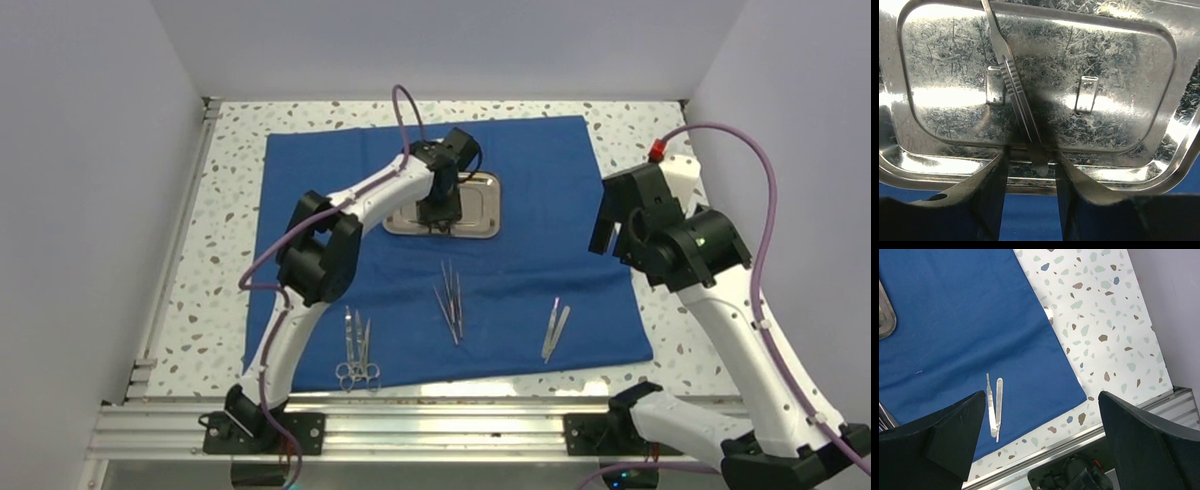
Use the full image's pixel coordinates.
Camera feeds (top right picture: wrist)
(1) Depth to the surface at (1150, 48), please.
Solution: ~12.1 cm.
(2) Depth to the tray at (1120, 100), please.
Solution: ~13.4 cm.
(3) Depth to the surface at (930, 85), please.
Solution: ~12.3 cm.
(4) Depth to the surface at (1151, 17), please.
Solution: ~11.3 cm.
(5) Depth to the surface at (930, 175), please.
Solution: ~15.0 cm.
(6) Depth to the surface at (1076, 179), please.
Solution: ~9.1 cm.
